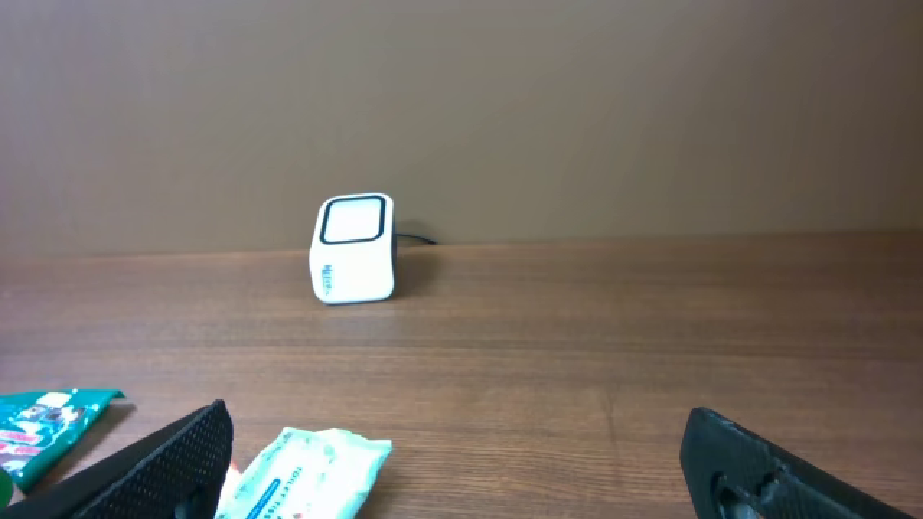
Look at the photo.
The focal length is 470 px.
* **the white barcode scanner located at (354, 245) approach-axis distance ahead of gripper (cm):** 40
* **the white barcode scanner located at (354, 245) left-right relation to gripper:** left
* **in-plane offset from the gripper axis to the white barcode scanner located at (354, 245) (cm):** left 11, down 13
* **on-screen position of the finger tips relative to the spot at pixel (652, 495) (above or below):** above
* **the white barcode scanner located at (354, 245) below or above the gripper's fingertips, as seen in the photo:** above
